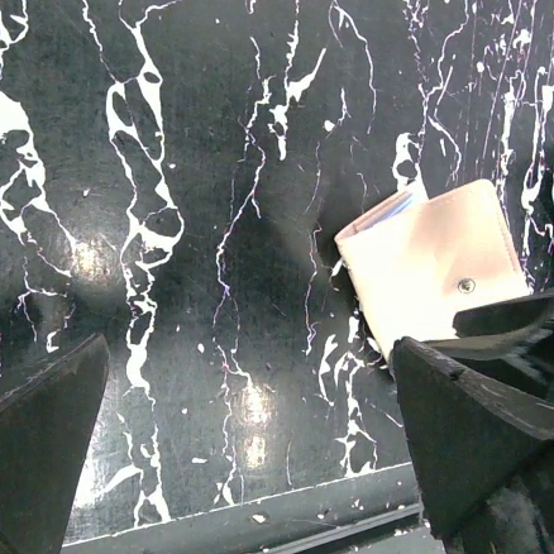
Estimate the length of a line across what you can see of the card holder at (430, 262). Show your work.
True size ≈ 7.9 cm
Edge pixels: (357, 292), (509, 232)
Apparent size = sqrt((509 - 357)^2 + (292 - 232)^2) = 163 px
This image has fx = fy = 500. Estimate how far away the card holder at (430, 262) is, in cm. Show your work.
Depth = focal length * true size / apparent size = 500 * 7.9 / 163 = 24.2 cm
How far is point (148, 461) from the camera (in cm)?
22.0
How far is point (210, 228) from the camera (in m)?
0.228
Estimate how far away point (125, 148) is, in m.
0.205
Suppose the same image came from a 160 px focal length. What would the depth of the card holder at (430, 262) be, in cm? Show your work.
Depth = focal length * true size / apparent size = 160 * 7.9 / 163 = 7.8 cm
